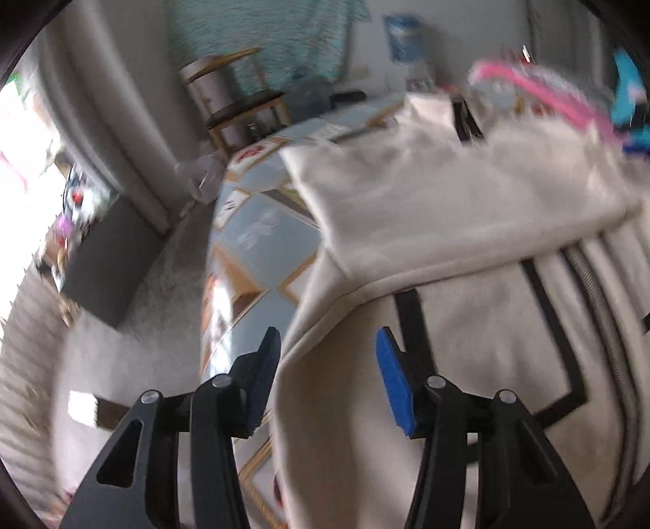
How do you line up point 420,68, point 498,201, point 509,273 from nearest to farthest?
point 509,273
point 498,201
point 420,68

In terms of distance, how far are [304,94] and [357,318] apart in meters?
1.76

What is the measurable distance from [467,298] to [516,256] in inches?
2.70

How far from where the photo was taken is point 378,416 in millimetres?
132

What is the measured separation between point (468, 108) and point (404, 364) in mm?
370

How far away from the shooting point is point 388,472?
11.0cm

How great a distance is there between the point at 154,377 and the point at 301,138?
0.96 metres

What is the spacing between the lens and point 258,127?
153.4 centimetres

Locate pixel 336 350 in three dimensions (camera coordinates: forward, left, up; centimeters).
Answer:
(16.1, -0.8, -5.1)

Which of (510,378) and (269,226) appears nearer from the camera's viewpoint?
(510,378)

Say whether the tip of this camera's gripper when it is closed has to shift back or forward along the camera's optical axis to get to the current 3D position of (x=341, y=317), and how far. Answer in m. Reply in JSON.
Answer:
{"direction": "forward", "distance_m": 0.041}

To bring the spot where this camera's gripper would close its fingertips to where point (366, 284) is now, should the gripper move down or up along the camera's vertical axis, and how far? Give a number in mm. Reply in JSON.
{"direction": "up", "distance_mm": 27}

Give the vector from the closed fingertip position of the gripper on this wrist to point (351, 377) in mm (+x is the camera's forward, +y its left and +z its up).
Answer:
(19, -17, -31)

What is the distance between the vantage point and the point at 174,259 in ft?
3.56

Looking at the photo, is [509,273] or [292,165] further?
[292,165]

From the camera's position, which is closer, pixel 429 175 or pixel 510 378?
pixel 510 378

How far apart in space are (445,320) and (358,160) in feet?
0.67

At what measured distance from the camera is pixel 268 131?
5.188 ft

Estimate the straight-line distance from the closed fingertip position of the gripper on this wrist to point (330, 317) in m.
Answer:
0.04

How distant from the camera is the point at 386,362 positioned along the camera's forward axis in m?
0.10

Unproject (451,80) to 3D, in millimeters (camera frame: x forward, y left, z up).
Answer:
(1359, -1008, 1537)

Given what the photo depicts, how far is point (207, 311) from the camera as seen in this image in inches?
9.81

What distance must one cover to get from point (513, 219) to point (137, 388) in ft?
4.06

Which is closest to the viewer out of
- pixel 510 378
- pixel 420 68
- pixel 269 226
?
pixel 510 378

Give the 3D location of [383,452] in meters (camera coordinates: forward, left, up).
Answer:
(0.118, -0.035, -0.107)

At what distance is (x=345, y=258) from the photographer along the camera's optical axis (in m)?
0.19

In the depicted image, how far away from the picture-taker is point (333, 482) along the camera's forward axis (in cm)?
11.0
